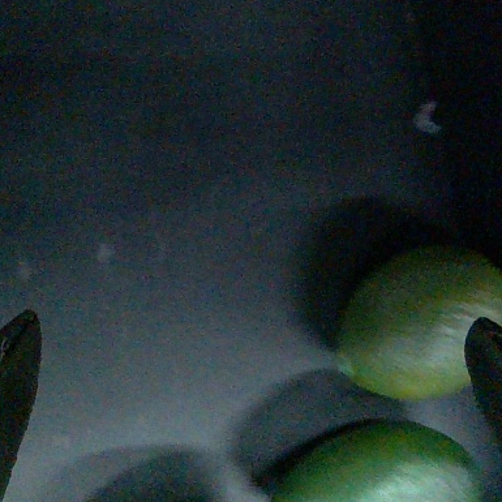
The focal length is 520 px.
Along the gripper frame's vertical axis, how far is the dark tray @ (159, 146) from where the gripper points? down by 3.0 centimetres
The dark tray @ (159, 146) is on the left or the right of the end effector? left
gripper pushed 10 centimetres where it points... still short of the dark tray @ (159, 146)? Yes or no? yes
